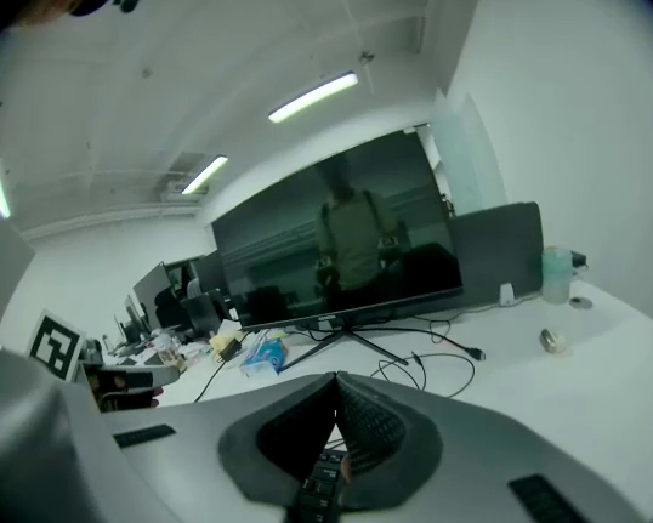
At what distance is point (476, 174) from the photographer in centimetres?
148.5

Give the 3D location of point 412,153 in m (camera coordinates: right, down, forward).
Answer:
(0.168, -0.222, 0.325)

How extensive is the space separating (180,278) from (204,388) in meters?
4.55

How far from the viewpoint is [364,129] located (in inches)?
96.56

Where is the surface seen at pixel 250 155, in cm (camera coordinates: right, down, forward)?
(-140.3, -196.7, 309.8)

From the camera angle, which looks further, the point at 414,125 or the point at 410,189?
the point at 414,125

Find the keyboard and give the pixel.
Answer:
(313,499)

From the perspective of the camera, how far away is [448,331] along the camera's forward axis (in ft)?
1.17

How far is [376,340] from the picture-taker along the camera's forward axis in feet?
1.43

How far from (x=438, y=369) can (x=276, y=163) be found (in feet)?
11.51

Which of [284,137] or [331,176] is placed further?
[284,137]

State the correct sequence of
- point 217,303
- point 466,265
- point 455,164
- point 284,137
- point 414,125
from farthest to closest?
1. point 284,137
2. point 414,125
3. point 455,164
4. point 217,303
5. point 466,265

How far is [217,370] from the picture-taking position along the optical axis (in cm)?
50.4

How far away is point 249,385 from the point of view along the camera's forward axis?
1.316ft

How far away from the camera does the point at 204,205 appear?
375.8 cm

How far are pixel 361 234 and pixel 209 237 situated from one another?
4565 millimetres

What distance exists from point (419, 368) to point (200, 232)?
499.1 cm

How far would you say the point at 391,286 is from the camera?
359 mm
